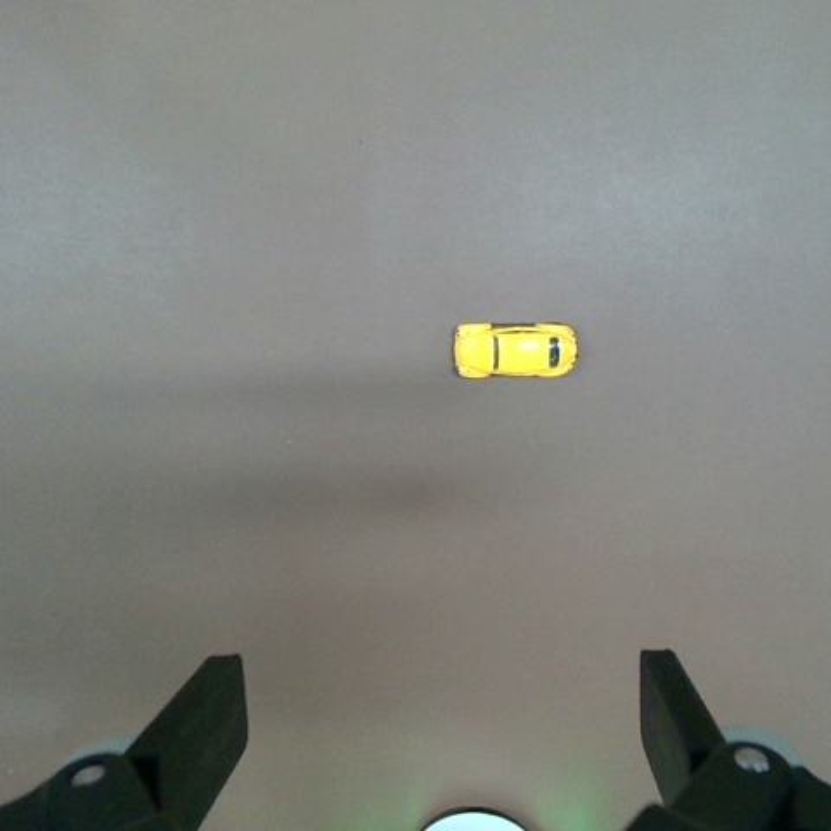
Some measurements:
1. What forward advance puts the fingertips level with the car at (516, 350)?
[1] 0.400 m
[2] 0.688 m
1
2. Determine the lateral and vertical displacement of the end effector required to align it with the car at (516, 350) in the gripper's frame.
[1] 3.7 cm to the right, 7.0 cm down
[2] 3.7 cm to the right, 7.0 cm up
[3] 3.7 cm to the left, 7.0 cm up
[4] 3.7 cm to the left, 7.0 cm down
2
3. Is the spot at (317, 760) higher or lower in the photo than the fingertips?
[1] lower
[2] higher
1
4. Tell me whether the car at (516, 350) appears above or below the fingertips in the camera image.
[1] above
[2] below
1
